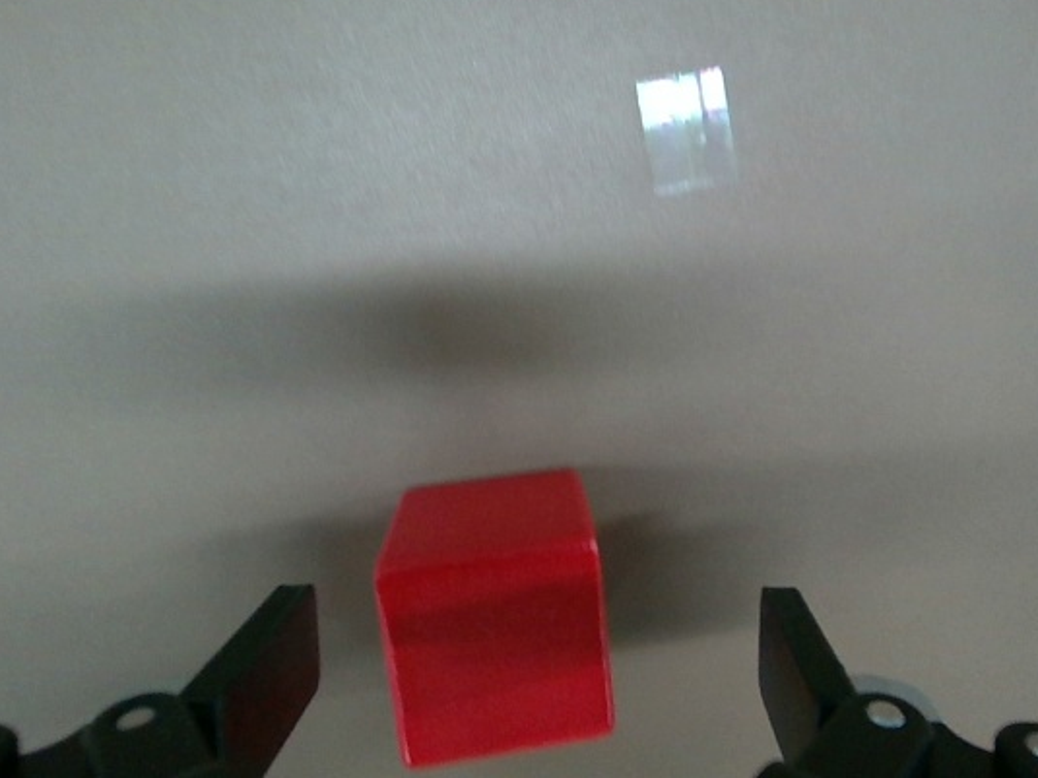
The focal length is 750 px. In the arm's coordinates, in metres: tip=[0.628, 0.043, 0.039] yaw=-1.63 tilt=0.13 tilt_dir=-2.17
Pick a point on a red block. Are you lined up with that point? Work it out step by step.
Red block: pixel (495, 614)
Spot straight below the gripper: (540, 604)
Error right in the picture ≈ -0.010 m
Error up in the picture ≈ -0.002 m
Picture right, in the arm's axes = (cos(yaw), sin(yaw)) = (cos(-1.63), sin(-1.63)) = (-0.059, -0.998)
Picture up, in the arm's axes = (-sin(yaw), cos(yaw)) = (0.998, -0.059)
Move = error right · picture right + error up · picture up = -0.010 · (-0.059, -0.998) + (-0.002) · (0.998, -0.059) = (-0.001, 0.010) m
Goal = tip + move = (0.628, 0.043) + (-0.001, 0.010) = (0.627, 0.053) m
Length of the move = √((-0.001)² + 0.010²) = 0.010 m
Lined up (within 0.02 m)? 0.010 < 0.02, so yes
